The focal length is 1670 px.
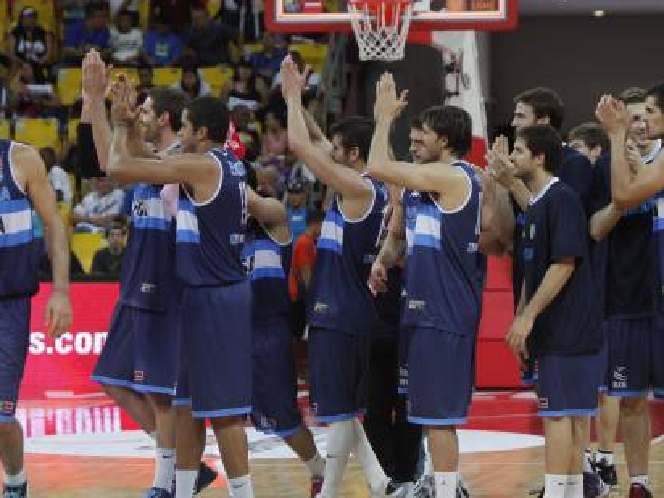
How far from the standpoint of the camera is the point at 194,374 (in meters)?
8.73

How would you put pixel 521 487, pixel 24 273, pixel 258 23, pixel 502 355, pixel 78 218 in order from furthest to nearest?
pixel 258 23
pixel 78 218
pixel 502 355
pixel 521 487
pixel 24 273

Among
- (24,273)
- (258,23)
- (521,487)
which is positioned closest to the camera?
(24,273)

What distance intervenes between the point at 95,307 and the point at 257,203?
26.0 feet

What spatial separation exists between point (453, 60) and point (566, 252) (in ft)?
31.1

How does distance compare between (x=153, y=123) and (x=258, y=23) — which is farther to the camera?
(x=258, y=23)

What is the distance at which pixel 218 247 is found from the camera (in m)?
8.75

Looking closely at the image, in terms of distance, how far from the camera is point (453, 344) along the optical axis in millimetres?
8614

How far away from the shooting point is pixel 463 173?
8674mm

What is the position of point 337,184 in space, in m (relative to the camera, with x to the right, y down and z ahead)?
(0.03, -0.35, 9.21)

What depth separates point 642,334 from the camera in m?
9.40

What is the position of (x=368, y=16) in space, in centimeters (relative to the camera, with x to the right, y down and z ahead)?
(34, -215, 1551)

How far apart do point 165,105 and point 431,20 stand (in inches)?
254

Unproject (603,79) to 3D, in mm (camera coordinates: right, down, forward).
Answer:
(4806, -2995, 29641)

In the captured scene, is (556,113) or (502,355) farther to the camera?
(502,355)

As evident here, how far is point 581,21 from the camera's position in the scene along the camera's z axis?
29840 millimetres

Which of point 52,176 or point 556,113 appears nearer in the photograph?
point 556,113

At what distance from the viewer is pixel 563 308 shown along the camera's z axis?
8718mm

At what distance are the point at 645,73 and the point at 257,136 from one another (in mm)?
10999

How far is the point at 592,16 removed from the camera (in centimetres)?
2978

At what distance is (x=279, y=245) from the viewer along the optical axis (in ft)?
31.9

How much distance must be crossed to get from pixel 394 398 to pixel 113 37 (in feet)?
49.4

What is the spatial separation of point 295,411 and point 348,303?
2.32 ft
